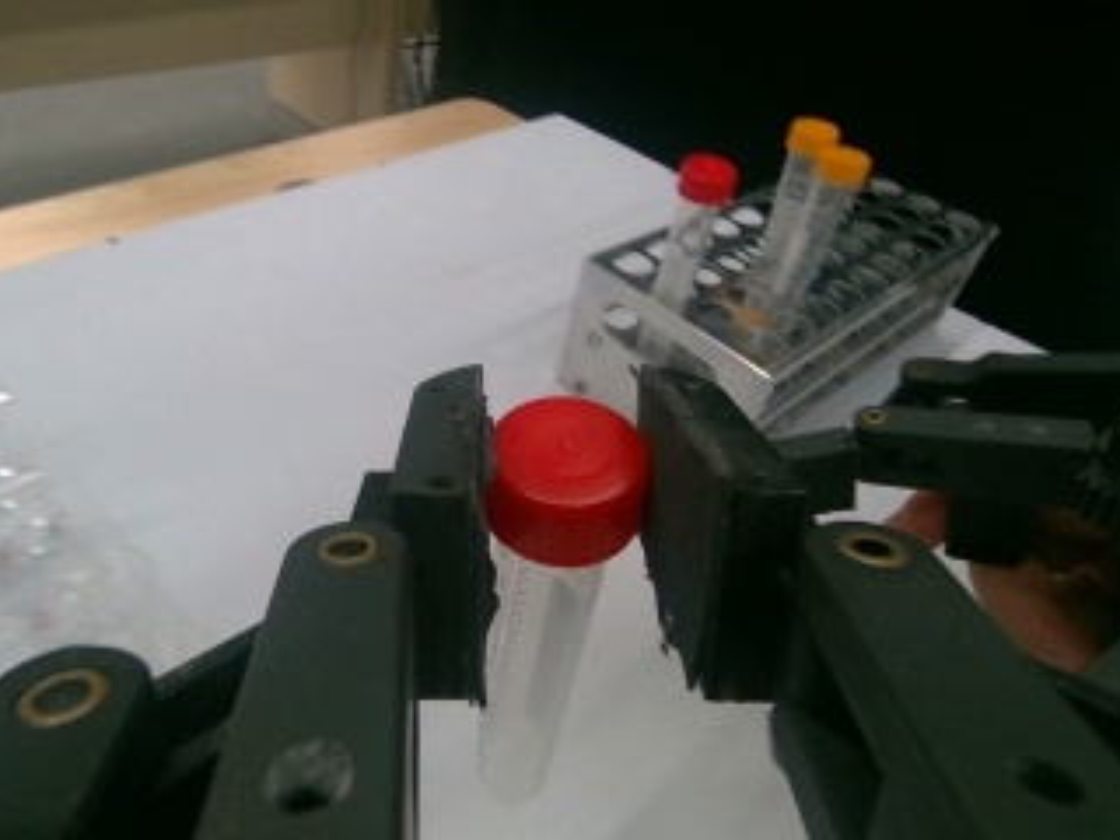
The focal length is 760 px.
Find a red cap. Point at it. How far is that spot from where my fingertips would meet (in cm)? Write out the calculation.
Where the fingertips would meet: at (550, 433), depth ≈ 11.2 cm
Red cap: at (568, 488), depth ≈ 9.3 cm
Ahead = object depth - fingertip depth = 9.3 - 11.2 = -1.9 cm
Right of the fingertips ≈ 0.1 cm
Down from the fingertips ≈ 0.6 cm
Total distance = sqrt(ahead^2 + right^2 + down^2) = sqrt((-1.9)^2 + 0.1^2 + 0.6^2) = 2.0 cm
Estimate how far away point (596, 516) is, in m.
0.093
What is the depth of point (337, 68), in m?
1.819
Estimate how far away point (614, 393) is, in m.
0.367
